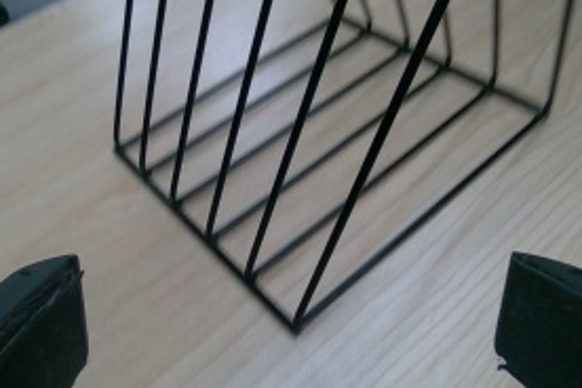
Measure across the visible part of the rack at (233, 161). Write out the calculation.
Real size ≈ 20.0 cm
Edges: (125, 163), (492, 163)
Size in pixels = 492 - 125 = 367 px
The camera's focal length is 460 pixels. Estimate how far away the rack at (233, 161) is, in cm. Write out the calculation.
Distance = focal length · real size / size in pixels = 460 · 20.0 / 367 = 25.1 cm
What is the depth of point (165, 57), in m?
0.33
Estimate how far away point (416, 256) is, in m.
0.21
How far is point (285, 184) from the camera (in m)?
0.24
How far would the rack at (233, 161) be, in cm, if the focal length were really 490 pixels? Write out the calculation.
Distance = focal length · real size / size in pixels = 490 · 20.0 / 367 = 26.7 cm
